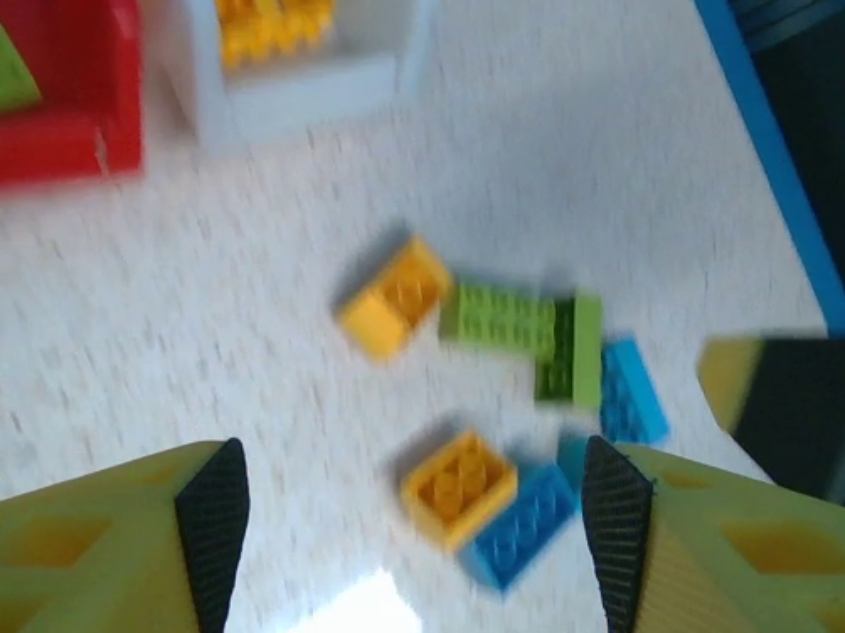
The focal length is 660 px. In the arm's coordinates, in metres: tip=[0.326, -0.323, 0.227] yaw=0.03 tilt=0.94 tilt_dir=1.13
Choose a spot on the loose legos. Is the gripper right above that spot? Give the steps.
Loose legos: pixel (505, 320)
Going straight down, the gripper lands at: (144, 460)
Offset right in the picture ~ 0.167 m
Offset up in the picture ~ 0.072 m
Picture right, in the arm's axes = (cos(yaw), sin(yaw)) = (cos(0.03), sin(0.03)) = (1.000, 0.030)
Picture up, in the arm's axes = (-sin(yaw), cos(yaw)) = (-0.030, 1.000)
Move = offset right * picture right + offset up * picture up = 0.167 * (1.000, 0.030) + 0.072 * (-0.030, 1.000) = (0.165, 0.077) m
Goal = tip + move = (0.326, -0.323) + (0.165, 0.077) = (0.491, -0.246) m
Length of the move = sqrt(0.165**2 + 0.077**2) = 0.182 m
Lined up (within 0.02 m)? 0.182 >= 0.02, so no
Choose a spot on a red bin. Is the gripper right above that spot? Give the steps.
Red bin: pixel (105, 53)
Going straight down, the gripper lands at: (144, 460)
Offset right in the picture ~ -0.043 m
Offset up in the picture ~ 0.140 m
Picture right, in the arm's axes = (cos(yaw), sin(yaw)) = (cos(0.03), sin(0.03)) = (1.000, 0.030)
Picture up, in the arm's axes = (-sin(yaw), cos(yaw)) = (-0.030, 1.000)
Move = offset right * picture right + offset up * picture up = -0.043 * (1.000, 0.030) + 0.140 * (-0.030, 1.000) = (-0.047, 0.139) m
Goal = tip + move = (0.326, -0.323) + (-0.047, 0.139) = (0.279, -0.184) m
Length of the move = sqrt((-0.047)**2 + 0.139**2) = 0.147 m
Lined up (within 0.02 m)? 0.147 >= 0.02, so no
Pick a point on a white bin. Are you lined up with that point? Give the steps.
White bin: pixel (357, 69)
Going straight down, the gripper lands at: (144, 460)
Offset right in the picture ~ 0.064 m
Offset up in the picture ~ 0.176 m
Picture right, in the arm's axes = (cos(yaw), sin(yaw)) = (cos(0.03), sin(0.03)) = (1.000, 0.030)
Picture up, in the arm's axes = (-sin(yaw), cos(yaw)) = (-0.030, 1.000)
Move = offset right * picture right + offset up * picture up = 0.064 * (1.000, 0.030) + 0.176 * (-0.030, 1.000) = (0.059, 0.178) m
Goal = tip + move = (0.326, -0.323) + (0.059, 0.178) = (0.385, -0.145) m
Length of the move = sqrt(0.059**2 + 0.178**2) = 0.188 m
Lined up (within 0.02 m)? 0.188 >= 0.02, so no
